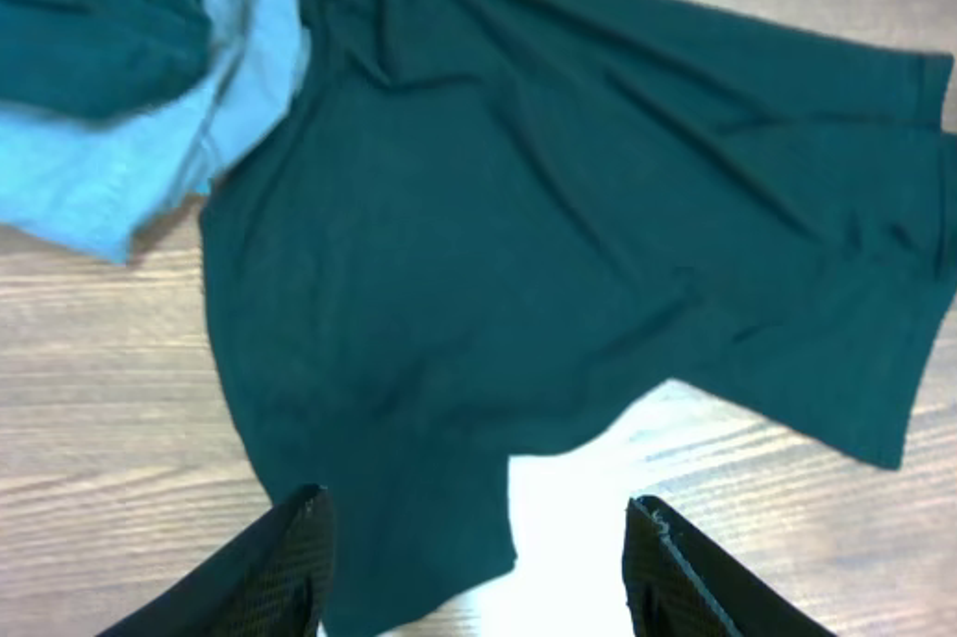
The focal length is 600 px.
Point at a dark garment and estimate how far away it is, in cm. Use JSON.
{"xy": [598, 189], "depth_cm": 47.9}
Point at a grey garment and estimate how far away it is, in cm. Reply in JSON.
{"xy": [71, 180], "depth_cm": 36.3}
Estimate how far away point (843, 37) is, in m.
0.504
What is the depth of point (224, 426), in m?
0.446
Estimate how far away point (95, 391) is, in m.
0.441
